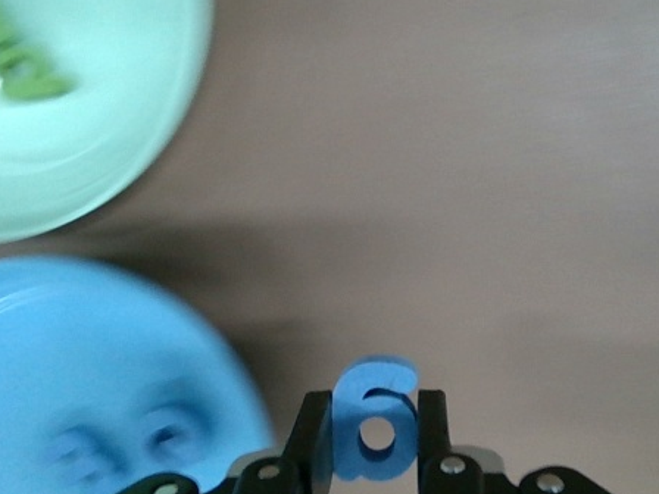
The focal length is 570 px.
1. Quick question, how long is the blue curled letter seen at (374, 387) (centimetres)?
3.1 centimetres
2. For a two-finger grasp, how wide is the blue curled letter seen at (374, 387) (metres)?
0.021 metres
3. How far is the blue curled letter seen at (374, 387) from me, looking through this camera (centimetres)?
14.4 centimetres
